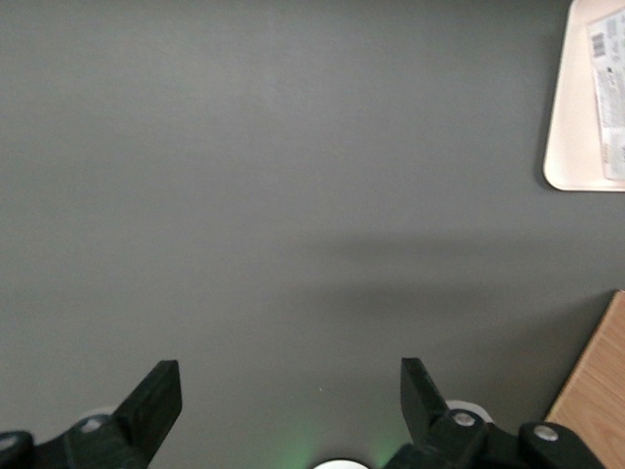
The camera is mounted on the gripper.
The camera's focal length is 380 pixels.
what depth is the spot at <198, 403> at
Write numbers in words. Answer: Six hundred sixty-one millimetres.
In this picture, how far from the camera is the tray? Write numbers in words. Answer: Five hundred thirty-eight millimetres.
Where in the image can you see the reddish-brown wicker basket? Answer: Not in the image.
